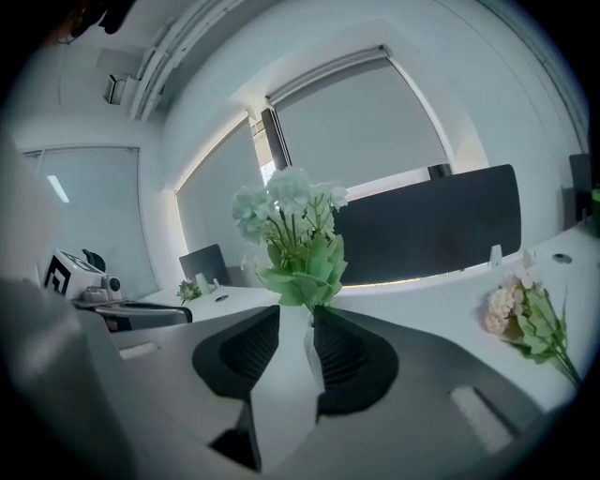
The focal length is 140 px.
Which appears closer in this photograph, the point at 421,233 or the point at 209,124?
the point at 421,233

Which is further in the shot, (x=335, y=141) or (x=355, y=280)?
(x=335, y=141)

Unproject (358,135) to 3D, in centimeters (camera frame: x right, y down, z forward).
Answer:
(26.4, -43.8, 50.1)

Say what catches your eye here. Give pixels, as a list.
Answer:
- pale vase [312, 352]

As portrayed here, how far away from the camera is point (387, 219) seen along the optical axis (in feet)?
0.994

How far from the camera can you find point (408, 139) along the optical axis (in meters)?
0.416

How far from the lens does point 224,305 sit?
51.4 cm

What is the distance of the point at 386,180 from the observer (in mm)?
497

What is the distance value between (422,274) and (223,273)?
2.760ft

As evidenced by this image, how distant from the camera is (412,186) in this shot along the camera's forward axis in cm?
26.1

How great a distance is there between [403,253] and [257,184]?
0.711m

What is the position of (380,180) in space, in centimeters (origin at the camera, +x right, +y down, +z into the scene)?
(34.1, -23.5, 51.0)

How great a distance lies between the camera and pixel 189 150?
806 mm

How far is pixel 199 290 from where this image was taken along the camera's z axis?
2.208 feet

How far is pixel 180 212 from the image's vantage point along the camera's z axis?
126.3 centimetres

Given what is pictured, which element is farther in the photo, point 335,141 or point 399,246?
point 335,141

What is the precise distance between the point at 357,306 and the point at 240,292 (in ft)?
1.703

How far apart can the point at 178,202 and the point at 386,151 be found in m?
1.835
